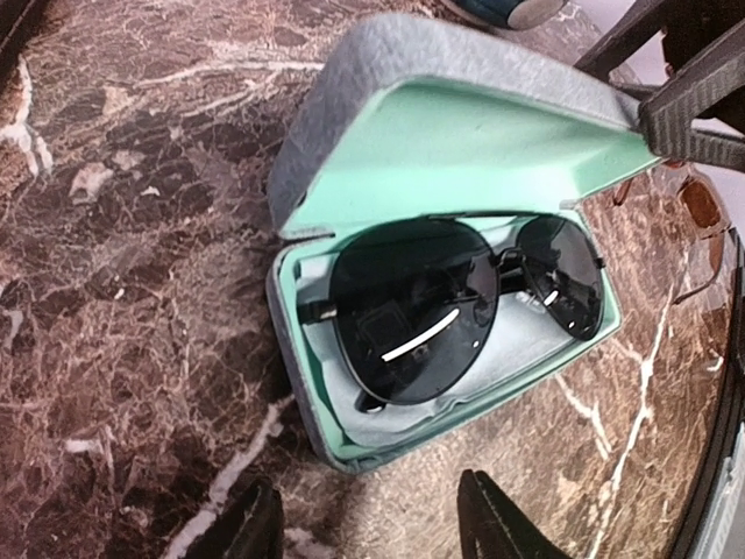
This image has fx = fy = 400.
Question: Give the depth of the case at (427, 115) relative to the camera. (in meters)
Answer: 0.088 metres

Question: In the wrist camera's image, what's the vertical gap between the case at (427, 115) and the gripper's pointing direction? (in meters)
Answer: 0.087 metres up

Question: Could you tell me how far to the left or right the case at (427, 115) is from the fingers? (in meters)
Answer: 0.013 metres to the right

